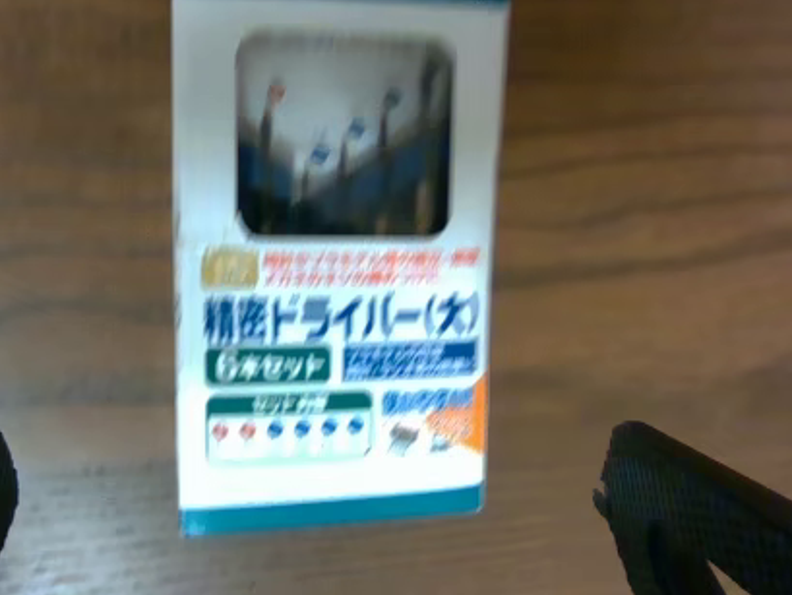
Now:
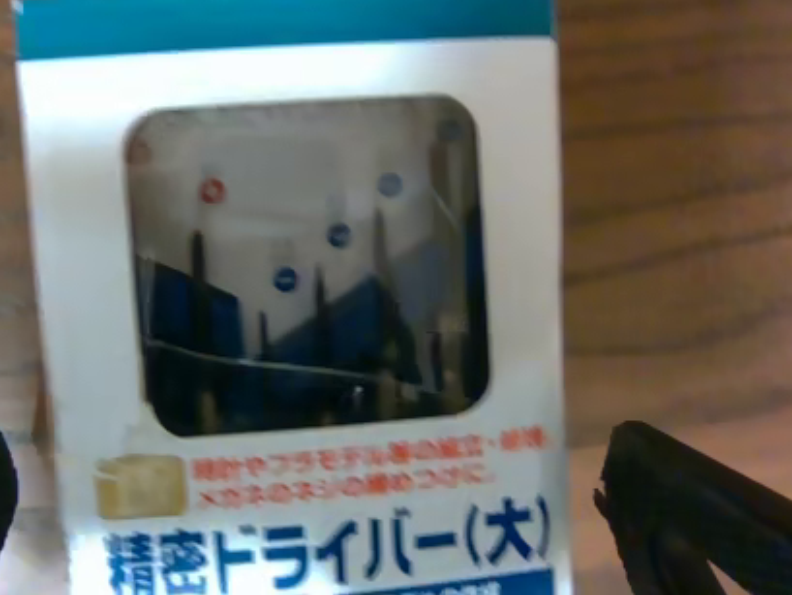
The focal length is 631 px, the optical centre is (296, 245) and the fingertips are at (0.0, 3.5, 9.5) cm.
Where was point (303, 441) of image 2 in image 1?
[331, 245]
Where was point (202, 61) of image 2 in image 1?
[285, 2]
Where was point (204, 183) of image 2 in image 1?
[270, 87]
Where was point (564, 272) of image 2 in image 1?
[499, 166]
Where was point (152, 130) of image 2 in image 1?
[247, 46]
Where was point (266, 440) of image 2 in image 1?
[309, 242]
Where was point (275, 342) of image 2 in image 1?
[313, 190]
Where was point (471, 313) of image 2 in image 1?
[440, 180]
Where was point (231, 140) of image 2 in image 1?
[292, 59]
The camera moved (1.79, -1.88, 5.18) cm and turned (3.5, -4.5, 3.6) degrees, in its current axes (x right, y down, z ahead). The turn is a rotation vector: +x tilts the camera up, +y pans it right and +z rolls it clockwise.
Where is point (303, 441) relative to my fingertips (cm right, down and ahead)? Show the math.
In image 1: (331, 245)
Lens distortion: small
With the camera's turn undone = (331, 245) rotated by (-3.5, 4.5, -3.6) degrees = (382, 280)
Disparity in y = 280 - 441 = -161 px
Pixels from centre = 280 - 245 = 35 px
Depth = (focal length * move down - pixels from centre * move ahead) / disparity = (631 * (-1.88) - 35 * 5.18) / (-161) = (-1186.28 - 181.3) / (-161) = -1367.58 / (-161) = 8.5 cm
Right of the camera = (x - centre x) * depth / focal length = (303 - 296) * 8.5 / 631 = 0.1 cm
Down from the camera = (y - centre y) * depth / focal length = (441 - 245) * 8.5 / 631 = 2.6 cm
Offset = (right, down, depth) - fingertips = (0.1, 2.6, 8.5) - (0.0, 3.5, 9.5) = (0.1, -0.9, -1.0) cm
Between the fingers? maybe
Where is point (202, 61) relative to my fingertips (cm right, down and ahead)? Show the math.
In image 1: (285, 2)
Lens distortion: small
With the camera's turn undone = (285, 2) rotated by (-3.5, 4.5, -3.6) degrees = (321, 45)
Disparity in x = 321 - 202 = 119 px
Pixels from centre = 321 - 296 = 25 px
Depth = (focal length * move right - pixels from centre * move ahead) / disparity = (631 * 1.79 - 25 * 5.18) / 119 = (1129.49 - 129.5) / 119 = 999.99 / 119 = 8.4 cm
Right of the camera = (x - centre x) * depth / focal length = (202 - 296) * 8.4 / 631 = -1.3 cm
Down from the camera = (y - centre y) * depth / focal length = (61 - 245) * 8.4 / 631 = -2.4 cm
Offset = (right, down, depth) - fingertips = (-1.3, -2.4, 8.4) - (0.0, 3.5, 9.5) = (-1.3, -5.9, -1.1) cm
Between the fingers? no
